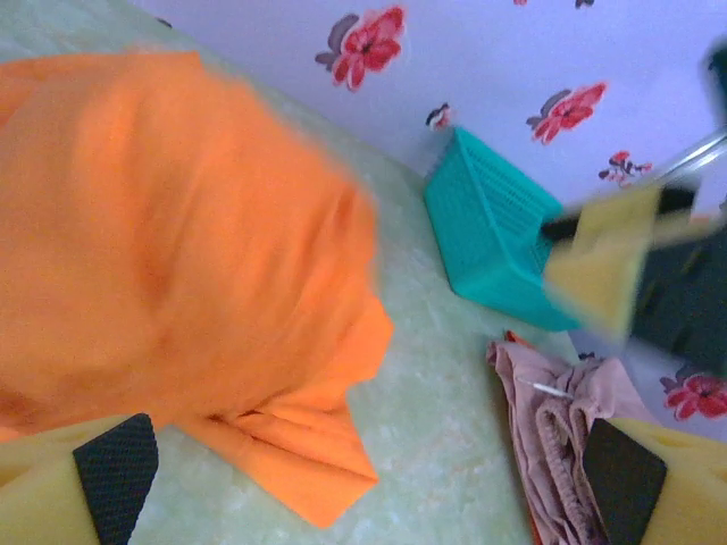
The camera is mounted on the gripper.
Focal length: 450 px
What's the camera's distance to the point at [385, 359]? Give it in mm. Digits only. 439
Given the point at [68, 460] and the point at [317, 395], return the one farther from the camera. point at [317, 395]
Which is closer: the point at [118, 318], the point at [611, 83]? point at [118, 318]
